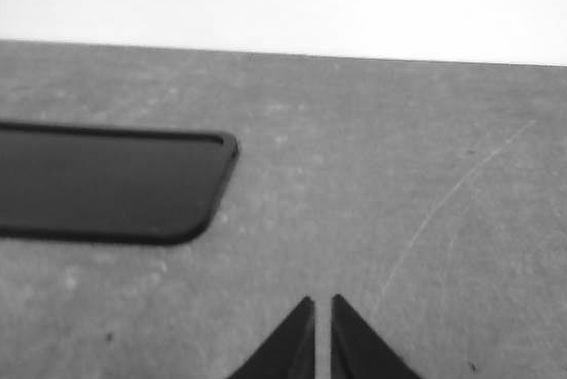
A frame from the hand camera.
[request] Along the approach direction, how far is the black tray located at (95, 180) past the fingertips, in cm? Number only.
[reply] 25.3
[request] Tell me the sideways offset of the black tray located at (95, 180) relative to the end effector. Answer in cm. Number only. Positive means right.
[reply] -18.2
